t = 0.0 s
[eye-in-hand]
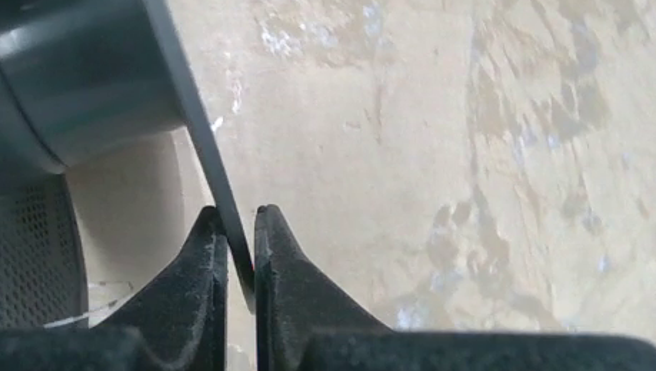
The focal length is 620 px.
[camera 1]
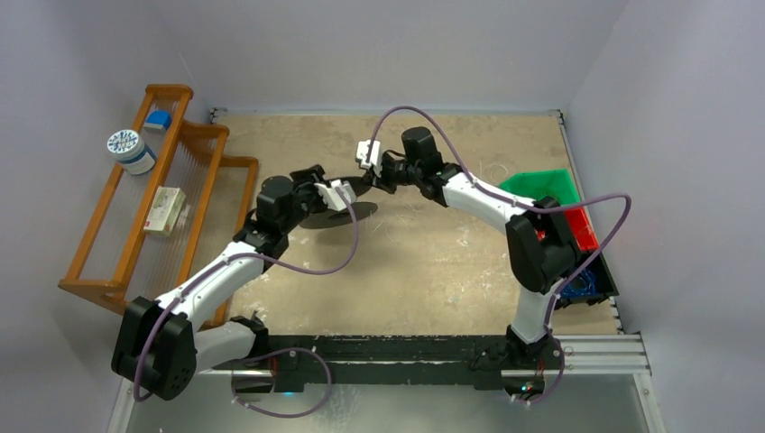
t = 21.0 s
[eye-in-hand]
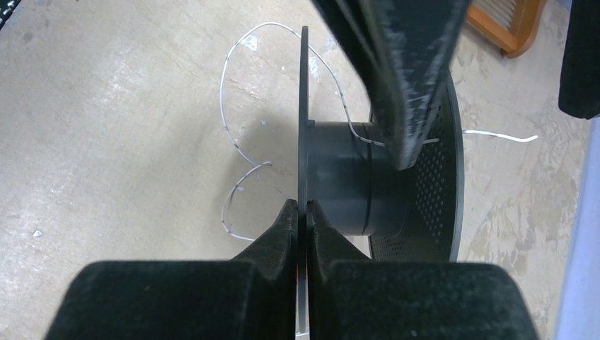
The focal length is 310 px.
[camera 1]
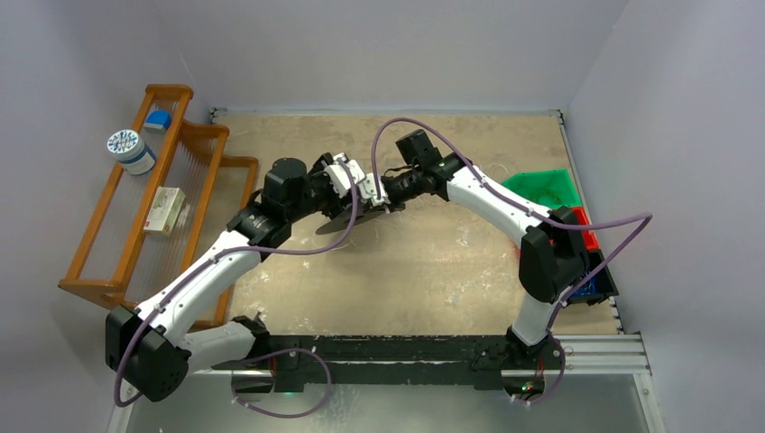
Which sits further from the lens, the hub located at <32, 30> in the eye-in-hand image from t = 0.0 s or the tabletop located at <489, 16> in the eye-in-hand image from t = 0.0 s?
The tabletop is the more distant one.
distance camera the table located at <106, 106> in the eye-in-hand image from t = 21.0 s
I'd estimate 26.9 centimetres.
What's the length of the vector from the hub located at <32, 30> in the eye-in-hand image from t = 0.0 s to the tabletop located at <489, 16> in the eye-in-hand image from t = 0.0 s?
About 30.0 centimetres.
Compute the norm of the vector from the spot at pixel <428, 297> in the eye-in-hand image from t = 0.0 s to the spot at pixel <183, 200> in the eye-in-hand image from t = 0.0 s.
Somewhere around 13.5 centimetres.
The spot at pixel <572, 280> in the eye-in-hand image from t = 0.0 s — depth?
The depth is 36.9 centimetres.
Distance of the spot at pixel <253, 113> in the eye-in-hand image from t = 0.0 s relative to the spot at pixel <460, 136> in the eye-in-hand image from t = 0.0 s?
The distance is about 12.1 centimetres.
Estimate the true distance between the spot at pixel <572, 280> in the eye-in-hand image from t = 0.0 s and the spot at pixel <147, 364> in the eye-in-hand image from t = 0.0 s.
36.3 centimetres
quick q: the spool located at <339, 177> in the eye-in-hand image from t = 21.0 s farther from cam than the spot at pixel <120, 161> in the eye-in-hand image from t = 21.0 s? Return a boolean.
False
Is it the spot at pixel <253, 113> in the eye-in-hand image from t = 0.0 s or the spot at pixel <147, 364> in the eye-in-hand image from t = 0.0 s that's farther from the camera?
The spot at pixel <253, 113> in the eye-in-hand image from t = 0.0 s is farther.
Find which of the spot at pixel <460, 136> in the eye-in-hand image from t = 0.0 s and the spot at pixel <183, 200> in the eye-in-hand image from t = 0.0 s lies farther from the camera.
the spot at pixel <460, 136> in the eye-in-hand image from t = 0.0 s
